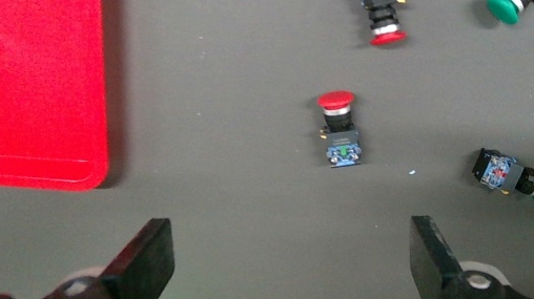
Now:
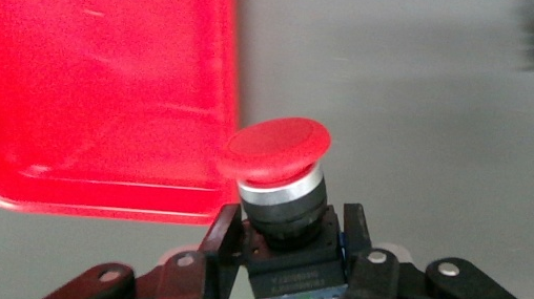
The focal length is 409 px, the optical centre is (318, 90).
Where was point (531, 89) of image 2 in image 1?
[365, 64]
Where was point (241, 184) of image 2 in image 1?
moved
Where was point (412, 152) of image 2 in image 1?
[271, 125]
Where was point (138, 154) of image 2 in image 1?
[30, 127]
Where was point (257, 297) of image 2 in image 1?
moved
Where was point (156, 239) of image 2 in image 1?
[44, 217]
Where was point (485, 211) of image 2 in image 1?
[343, 184]
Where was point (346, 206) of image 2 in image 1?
on the gripper
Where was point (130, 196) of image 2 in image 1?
[19, 167]
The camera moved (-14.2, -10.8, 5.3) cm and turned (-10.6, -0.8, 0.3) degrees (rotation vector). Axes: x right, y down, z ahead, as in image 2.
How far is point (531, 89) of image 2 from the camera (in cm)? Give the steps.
Same point in image 1: (365, 64)
Lens distortion: small
Without the rotation = (365, 64) rotated by (10.6, 0.8, -0.3) degrees = (372, -14)
Disparity in x = 372 - 531 = -159 px
Pixels from centre = 372 - 318 = 54 px
Depth = (focal length × move right - pixels from centre × move ahead) / disparity = (409 × (-14.2) - 54 × 5.3) / (-159) = (-5807.8 - 286.2) / (-159) = -6094 / (-159) = 38.3 cm
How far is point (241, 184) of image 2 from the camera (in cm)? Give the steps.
Same point in image 1: it moved, so can't triangulate
Depth ≈ 13.5 cm
